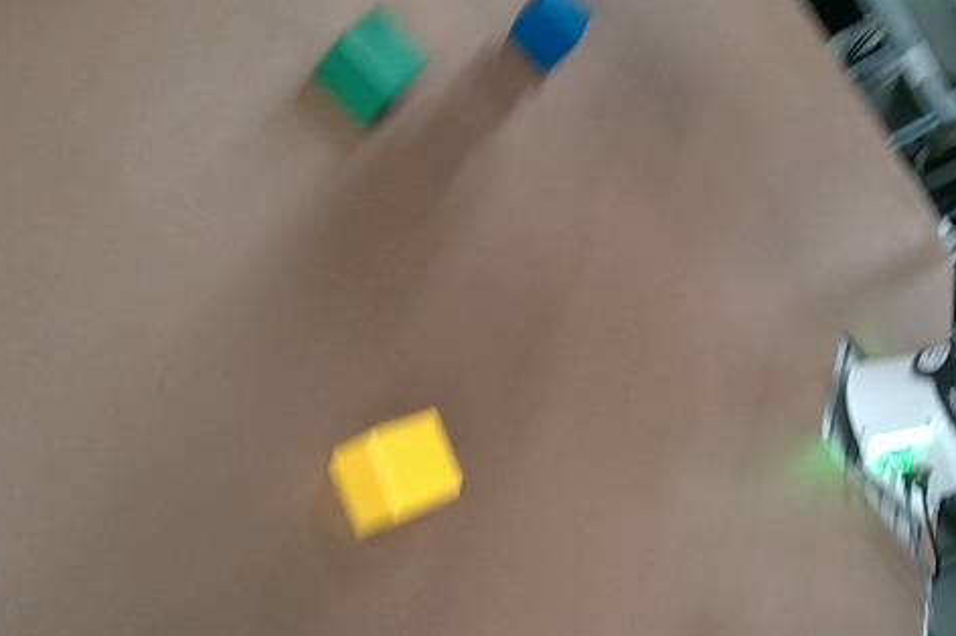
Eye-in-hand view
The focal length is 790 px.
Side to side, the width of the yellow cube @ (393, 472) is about 7.3 cm.
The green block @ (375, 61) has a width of 7.1 cm.
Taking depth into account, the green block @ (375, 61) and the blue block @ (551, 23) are 22.3 cm apart.
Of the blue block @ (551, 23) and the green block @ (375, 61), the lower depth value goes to the green block.
